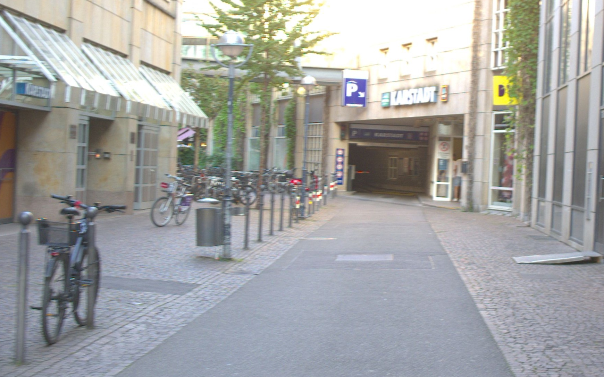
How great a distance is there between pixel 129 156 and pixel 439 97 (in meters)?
16.2

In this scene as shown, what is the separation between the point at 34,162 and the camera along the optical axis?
2393cm

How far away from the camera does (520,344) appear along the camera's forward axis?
10303 millimetres

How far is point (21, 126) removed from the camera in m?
23.7

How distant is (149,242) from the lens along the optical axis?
21.1 metres

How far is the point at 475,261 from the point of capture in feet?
62.0

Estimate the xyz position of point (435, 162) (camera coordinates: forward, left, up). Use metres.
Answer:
(55.59, -6.26, 1.22)

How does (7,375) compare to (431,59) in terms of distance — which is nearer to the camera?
(7,375)

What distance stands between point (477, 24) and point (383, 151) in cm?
2318

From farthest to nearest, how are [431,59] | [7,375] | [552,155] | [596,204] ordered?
1. [431,59]
2. [552,155]
3. [596,204]
4. [7,375]

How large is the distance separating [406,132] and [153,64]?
24.0m

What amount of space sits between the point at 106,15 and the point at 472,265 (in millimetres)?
11386

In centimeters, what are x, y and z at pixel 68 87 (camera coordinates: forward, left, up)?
(2389, 469, 201)

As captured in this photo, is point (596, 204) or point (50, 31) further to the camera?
point (50, 31)

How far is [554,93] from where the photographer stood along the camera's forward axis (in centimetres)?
2797

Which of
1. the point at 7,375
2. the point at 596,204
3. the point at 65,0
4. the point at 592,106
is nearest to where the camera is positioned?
the point at 7,375

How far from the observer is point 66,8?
22.9 m

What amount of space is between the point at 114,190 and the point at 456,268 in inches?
533

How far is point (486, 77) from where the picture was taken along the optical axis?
3885 centimetres

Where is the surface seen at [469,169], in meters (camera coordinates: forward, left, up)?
(45.52, -6.40, 0.72)

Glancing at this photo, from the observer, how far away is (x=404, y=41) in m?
46.4

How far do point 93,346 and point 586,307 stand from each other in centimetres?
581

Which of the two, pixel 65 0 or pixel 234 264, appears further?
pixel 65 0
